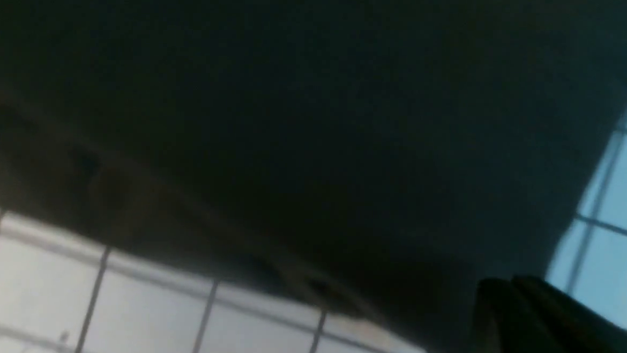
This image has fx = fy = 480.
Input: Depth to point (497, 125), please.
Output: Point (497, 125) sits about 209 millimeters away.
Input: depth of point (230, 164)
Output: I'd say 216 millimeters.
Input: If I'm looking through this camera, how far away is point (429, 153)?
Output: 211 millimeters, roughly.
